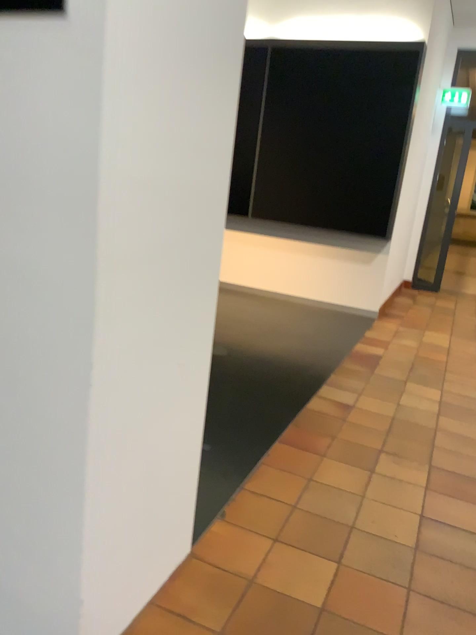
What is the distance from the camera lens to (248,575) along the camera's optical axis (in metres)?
1.79

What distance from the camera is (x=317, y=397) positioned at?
3.34 meters

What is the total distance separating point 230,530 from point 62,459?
101cm

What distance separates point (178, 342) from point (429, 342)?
3734 mm

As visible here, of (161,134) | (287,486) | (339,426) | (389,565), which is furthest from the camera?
(339,426)

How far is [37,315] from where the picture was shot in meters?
1.15

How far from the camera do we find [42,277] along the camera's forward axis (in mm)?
1129

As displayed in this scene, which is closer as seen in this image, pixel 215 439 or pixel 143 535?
pixel 143 535

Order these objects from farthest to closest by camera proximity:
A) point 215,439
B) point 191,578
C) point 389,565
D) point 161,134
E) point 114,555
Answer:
point 215,439, point 389,565, point 191,578, point 114,555, point 161,134

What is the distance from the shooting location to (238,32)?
1414 mm

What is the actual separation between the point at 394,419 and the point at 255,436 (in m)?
0.92

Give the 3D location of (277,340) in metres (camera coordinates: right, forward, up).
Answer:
(0.33, 4.33, -0.24)

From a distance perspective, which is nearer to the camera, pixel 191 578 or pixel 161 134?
pixel 161 134

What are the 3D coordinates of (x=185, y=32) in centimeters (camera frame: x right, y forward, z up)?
(-12, 122, 64)

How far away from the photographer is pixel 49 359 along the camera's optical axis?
117 centimetres

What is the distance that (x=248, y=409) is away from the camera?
10.1ft

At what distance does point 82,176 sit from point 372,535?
68.9 inches

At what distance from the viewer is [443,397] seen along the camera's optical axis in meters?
3.57

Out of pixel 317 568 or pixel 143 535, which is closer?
pixel 143 535

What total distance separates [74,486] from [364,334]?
3.82 meters

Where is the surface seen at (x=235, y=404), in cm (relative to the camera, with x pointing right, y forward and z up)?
(-1, 312, -56)

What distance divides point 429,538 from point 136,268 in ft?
5.44

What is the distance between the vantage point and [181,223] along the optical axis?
1.40 meters
